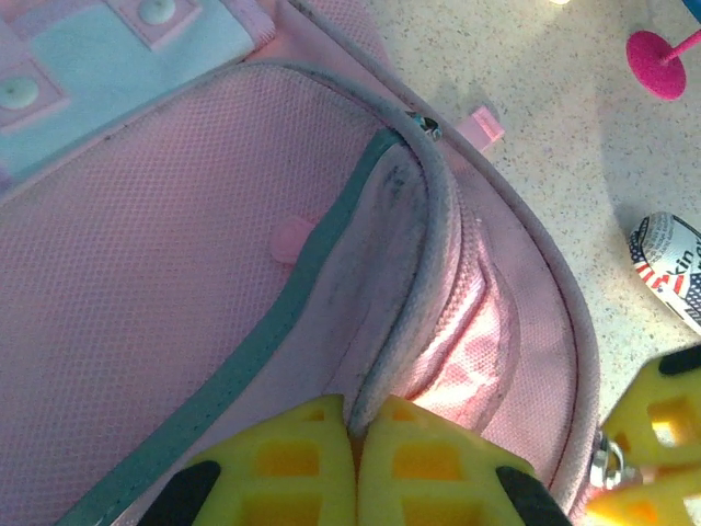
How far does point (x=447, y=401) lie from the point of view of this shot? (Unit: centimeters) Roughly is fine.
Close to 9 cm.
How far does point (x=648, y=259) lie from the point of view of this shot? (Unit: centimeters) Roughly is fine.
Close to 30 cm.
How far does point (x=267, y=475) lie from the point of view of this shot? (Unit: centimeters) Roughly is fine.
Close to 6 cm.
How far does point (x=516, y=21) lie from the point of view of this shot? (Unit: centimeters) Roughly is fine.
Close to 36 cm.
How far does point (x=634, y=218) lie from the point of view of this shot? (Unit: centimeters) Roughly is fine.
Close to 35 cm.
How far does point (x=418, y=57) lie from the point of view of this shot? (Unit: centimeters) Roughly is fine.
Close to 31 cm.
